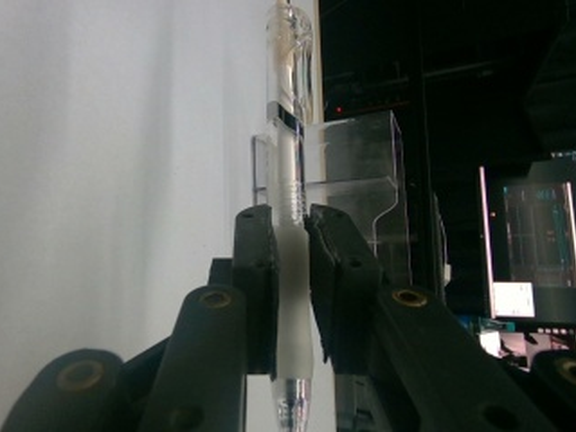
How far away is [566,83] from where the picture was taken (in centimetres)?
202.0

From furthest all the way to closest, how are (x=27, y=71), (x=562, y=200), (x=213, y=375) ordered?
(x=562, y=200) > (x=27, y=71) > (x=213, y=375)

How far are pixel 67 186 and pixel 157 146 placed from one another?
5.9cm

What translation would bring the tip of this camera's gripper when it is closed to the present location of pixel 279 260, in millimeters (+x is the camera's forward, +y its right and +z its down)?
(-22, -1, 4)

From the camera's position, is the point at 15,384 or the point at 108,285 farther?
the point at 108,285

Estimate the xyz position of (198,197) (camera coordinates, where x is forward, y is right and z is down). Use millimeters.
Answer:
(223, -52, -11)

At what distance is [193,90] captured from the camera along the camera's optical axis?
22.6 cm

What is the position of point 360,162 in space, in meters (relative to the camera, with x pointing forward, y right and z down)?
(0.262, 0.047, -0.035)

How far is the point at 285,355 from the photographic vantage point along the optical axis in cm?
8.3

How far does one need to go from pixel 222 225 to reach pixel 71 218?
0.369ft

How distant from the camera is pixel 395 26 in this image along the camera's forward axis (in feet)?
5.202

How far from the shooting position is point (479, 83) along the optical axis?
2.085 m

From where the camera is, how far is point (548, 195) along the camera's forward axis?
1.806 metres

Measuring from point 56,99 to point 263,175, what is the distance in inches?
7.05

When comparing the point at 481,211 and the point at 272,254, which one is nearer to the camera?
the point at 272,254

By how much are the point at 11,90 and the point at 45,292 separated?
0.069 metres

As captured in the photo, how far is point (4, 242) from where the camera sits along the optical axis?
4.56 inches

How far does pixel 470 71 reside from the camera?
6.348 feet

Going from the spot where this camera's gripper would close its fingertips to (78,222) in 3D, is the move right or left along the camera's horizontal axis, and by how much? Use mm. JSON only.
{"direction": "left", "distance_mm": 79}

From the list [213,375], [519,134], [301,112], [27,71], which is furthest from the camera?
[519,134]

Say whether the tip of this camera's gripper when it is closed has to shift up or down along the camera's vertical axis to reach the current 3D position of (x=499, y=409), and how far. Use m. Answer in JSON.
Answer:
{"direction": "down", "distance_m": 0.017}

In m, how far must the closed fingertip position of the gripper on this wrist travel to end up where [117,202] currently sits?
0.089

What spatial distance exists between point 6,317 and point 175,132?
123 millimetres

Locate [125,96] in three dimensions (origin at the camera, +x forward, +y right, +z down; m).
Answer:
(0.172, -0.074, -0.054)

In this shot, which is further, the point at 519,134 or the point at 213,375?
the point at 519,134

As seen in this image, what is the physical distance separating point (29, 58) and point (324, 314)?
133mm

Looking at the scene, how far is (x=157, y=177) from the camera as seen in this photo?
0.189 meters
